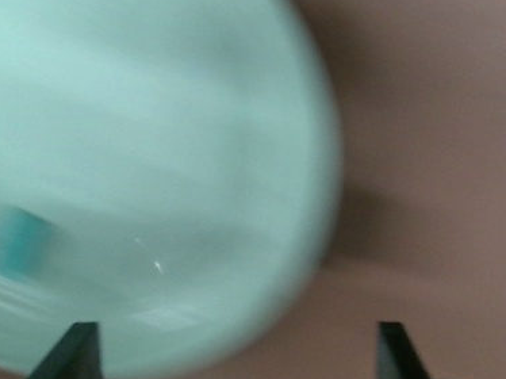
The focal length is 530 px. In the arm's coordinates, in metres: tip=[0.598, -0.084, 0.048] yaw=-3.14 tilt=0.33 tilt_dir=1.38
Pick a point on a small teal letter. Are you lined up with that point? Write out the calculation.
Small teal letter: at (20, 240)
Where the gripper would land: (251, 262)
Error right in the image ≈ -0.094 m
Error up in the image ≈ 0.002 m
Image right, in the arm's axes = (cos(yaw), sin(yaw)) = (cos(-3.14), sin(-3.14)) = (-1.000, -0.002)
Image up, in the arm's axes = (-sin(yaw), cos(yaw)) = (0.002, -1.000)
Move = error right × image right + error up × image up = -0.094 × (-1.000, -0.002) + 0.002 × (0.002, -1.000) = (0.094, -0.002) m
Target = tip + move = (0.598, -0.084) + (0.094, -0.002) = (0.692, -0.086) m
Length of the move = √(0.094² + (-0.002)²) = 0.094 m
Lined up (within 0.02 m)? 0.094 ≥ 0.02, so no
